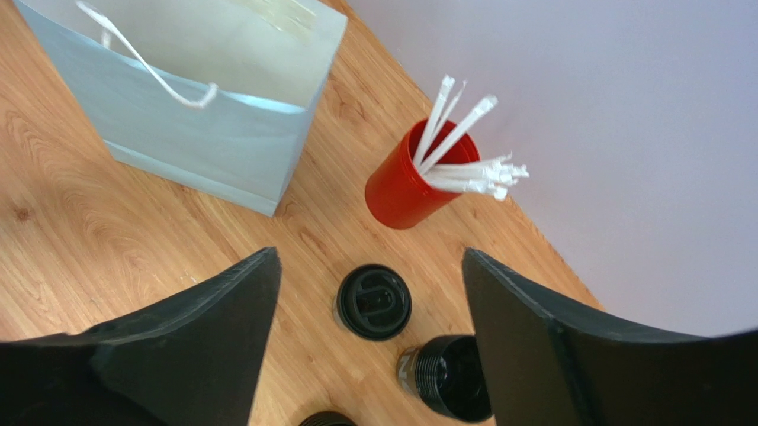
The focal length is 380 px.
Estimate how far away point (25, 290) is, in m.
0.41
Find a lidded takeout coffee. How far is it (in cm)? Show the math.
Pixel: (373, 302)
Edges: (340, 285), (408, 319)
Span in pixels = √((408 - 340)² + (319 - 285)²) = 76 px
True span ≈ 8.6 cm
Distance from the camera = focal length × true span / span in pixels = 380 × 8.6 / 76 = 43.0 cm
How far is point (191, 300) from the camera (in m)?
0.09
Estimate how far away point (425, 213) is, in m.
0.53
